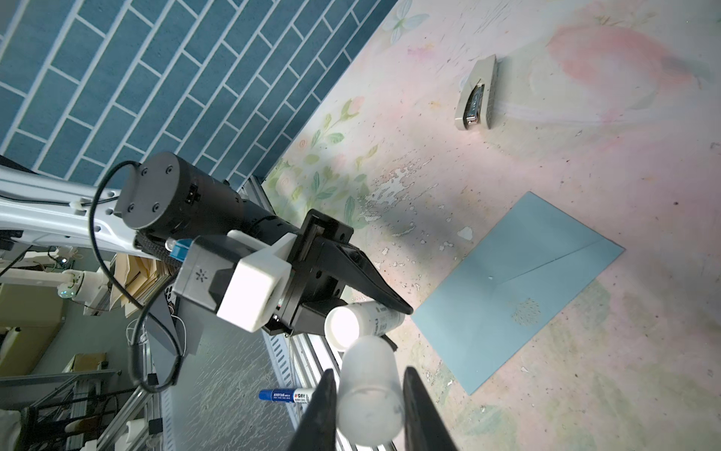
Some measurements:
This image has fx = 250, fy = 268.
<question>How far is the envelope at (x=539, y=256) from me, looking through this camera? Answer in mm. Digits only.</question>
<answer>302</answer>
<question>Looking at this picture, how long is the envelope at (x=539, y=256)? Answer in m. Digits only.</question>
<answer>0.221</answer>
